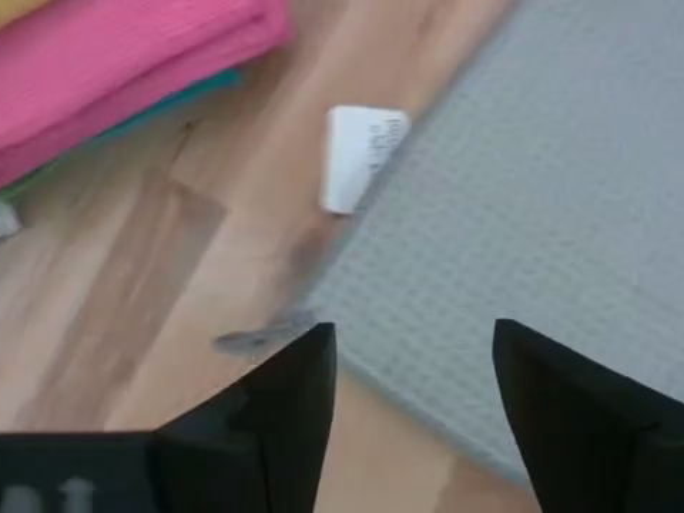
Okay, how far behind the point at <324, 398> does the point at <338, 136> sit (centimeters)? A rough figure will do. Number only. 12
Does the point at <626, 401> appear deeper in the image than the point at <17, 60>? no
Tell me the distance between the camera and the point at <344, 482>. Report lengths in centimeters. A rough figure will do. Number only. 18
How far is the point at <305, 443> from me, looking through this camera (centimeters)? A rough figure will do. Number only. 8
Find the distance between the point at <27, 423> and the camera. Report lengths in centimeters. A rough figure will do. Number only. 19
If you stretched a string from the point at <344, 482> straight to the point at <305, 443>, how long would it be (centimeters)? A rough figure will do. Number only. 12
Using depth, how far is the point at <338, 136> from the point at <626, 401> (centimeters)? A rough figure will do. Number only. 16
